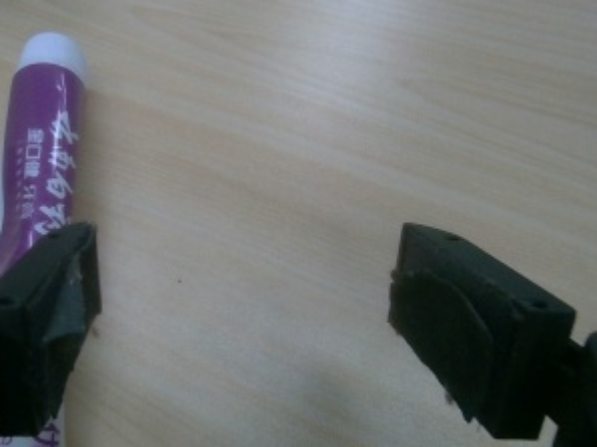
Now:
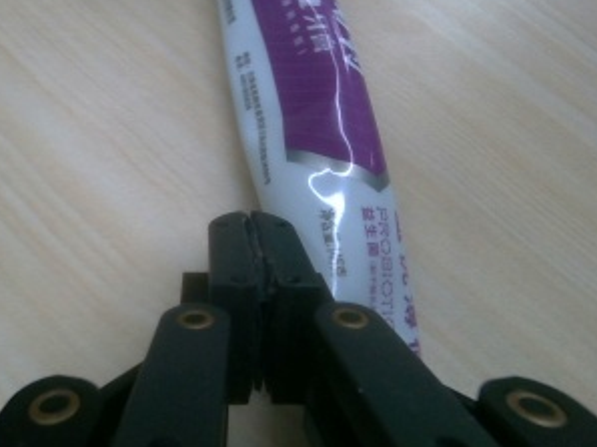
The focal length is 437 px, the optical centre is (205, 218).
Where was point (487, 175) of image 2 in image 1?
[310, 247]
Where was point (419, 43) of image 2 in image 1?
[224, 150]
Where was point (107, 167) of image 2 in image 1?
out of view
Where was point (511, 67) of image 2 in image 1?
[309, 145]
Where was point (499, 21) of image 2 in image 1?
[289, 110]
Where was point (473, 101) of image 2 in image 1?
[282, 185]
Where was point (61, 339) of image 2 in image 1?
out of view
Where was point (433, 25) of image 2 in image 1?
[233, 131]
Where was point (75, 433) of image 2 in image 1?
on the gripper
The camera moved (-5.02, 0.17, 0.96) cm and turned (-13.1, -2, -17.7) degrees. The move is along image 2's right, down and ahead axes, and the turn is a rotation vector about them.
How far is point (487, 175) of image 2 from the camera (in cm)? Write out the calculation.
In image 1: (310, 247)
Lens distortion: small
With the camera's turn undone = (310, 247) rotated by (13.1, 2, 17.7) degrees = (328, 181)
Disparity in x = 328 − 487 = -159 px
Pixels from centre = 328 − 205 = 123 px
Depth = (focal length × move right − pixels from centre × move ahead) / disparity = (437 × (-5.02) − 123 × 0.96) / (-159) = (-2193.74 − 118.08) / (-159) = -2311.82 / (-159) = 14.5 cm
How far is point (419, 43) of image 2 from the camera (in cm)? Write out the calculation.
In image 1: (224, 150)
Lens distortion: small
With the camera's turn undone = (224, 150) rotated by (13.1, 2, 17.7) degrees = (278, 56)
Disparity in x = 278 − 419 = -141 px
Pixels from centre = 278 − 205 = 73 px
Depth = (focal length × move right − pixels from centre × move ahead) / disparity = (437 × (-5.02) − 73 × 0.96) / (-141) = (-2193.74 − 70.08) / (-141) = -2263.82 / (-141) = 16.1 cm
